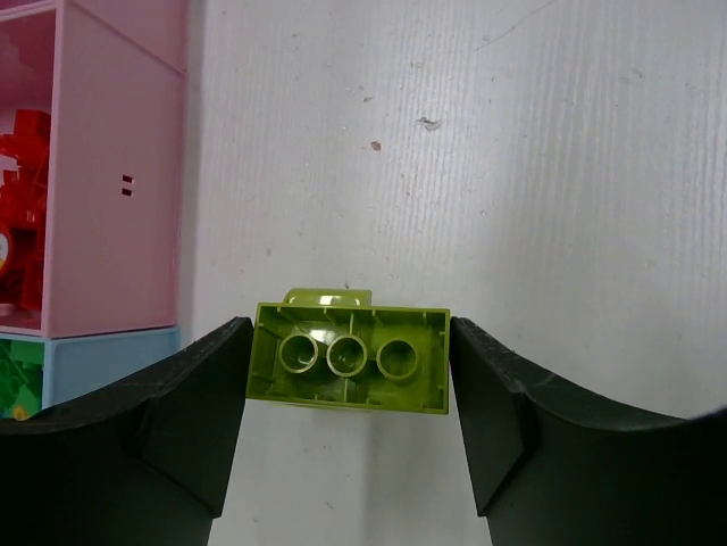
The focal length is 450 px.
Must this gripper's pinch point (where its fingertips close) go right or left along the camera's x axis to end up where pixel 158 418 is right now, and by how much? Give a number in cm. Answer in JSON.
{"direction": "left", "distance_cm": 2.7}

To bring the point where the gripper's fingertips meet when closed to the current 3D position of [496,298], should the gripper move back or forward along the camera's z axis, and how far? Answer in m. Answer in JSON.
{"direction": "forward", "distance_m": 0.047}

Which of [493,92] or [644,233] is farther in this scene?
[493,92]

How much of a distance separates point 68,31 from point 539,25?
206mm

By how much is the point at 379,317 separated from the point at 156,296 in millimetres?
164

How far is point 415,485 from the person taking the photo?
93mm

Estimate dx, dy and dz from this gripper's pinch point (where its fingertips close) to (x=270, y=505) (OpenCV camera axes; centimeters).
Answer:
(-1.5, 3.3, -5.2)

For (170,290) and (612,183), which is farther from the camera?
(170,290)

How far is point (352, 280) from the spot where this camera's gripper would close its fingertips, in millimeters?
73

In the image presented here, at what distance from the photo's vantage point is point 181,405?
0.258 feet

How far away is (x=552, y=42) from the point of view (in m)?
0.19

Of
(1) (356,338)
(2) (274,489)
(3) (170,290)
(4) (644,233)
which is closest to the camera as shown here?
(2) (274,489)

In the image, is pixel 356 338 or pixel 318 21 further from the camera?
pixel 318 21

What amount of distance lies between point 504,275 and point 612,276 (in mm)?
43

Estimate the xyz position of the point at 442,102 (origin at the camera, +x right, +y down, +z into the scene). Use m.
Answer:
(0.035, -0.083, 0.208)

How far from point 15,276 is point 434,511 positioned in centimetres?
29.7

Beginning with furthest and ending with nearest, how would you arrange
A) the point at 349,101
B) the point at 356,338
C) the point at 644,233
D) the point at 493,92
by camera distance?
1. the point at 349,101
2. the point at 493,92
3. the point at 644,233
4. the point at 356,338

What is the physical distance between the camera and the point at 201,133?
0.836 ft

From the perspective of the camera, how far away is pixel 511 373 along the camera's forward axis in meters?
0.09

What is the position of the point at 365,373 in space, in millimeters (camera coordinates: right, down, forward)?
(0, 27, 127)

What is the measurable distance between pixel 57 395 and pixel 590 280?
231mm

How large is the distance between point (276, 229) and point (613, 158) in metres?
0.16

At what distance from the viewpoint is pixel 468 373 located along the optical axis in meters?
0.12

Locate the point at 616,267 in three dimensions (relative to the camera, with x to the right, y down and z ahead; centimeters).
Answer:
(10.2, -0.5, 18.1)

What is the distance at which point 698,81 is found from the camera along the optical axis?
174mm

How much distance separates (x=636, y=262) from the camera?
179 millimetres

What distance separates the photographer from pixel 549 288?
0.622ft
